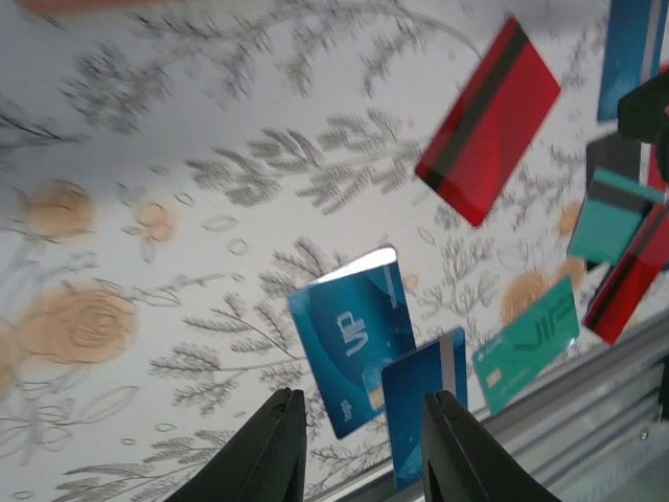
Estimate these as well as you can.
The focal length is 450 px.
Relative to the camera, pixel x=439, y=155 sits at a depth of 20.0 centimetres.
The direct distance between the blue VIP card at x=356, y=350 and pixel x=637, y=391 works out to 29.1 centimetres.
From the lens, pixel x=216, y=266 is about 16.7 centimetres away.
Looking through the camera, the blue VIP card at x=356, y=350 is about 20.9 centimetres away.
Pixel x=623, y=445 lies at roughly 36.7 centimetres from the camera.
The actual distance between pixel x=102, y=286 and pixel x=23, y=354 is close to 3.1 centimetres.
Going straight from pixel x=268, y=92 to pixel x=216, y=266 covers 6.4 centimetres.
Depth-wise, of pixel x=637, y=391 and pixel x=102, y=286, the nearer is pixel x=102, y=286.
